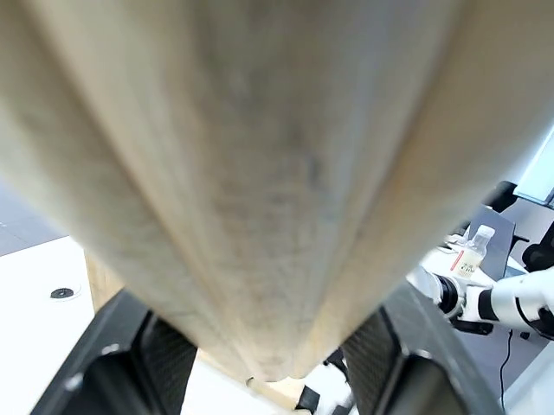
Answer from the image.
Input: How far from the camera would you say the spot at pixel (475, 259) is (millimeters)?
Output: 798
